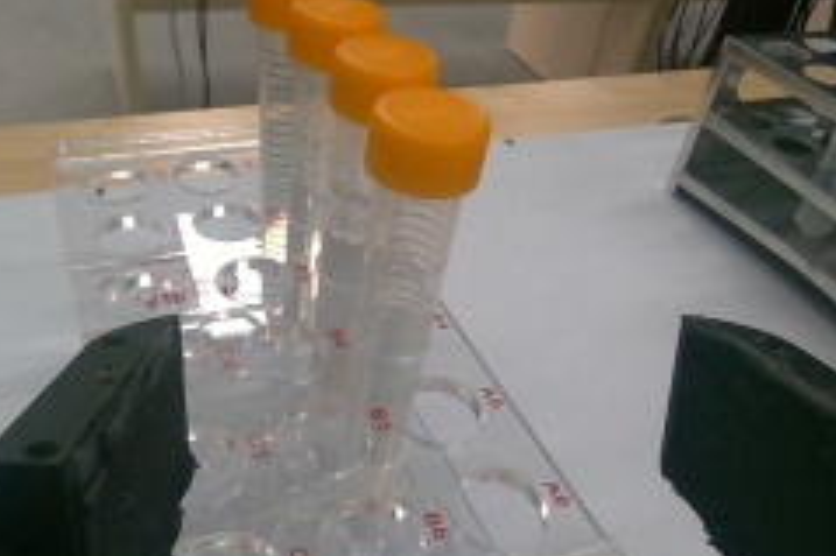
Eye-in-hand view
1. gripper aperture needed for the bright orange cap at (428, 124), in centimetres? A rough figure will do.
2 centimetres wide.
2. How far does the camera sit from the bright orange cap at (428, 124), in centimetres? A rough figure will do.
Depth: 13 centimetres.
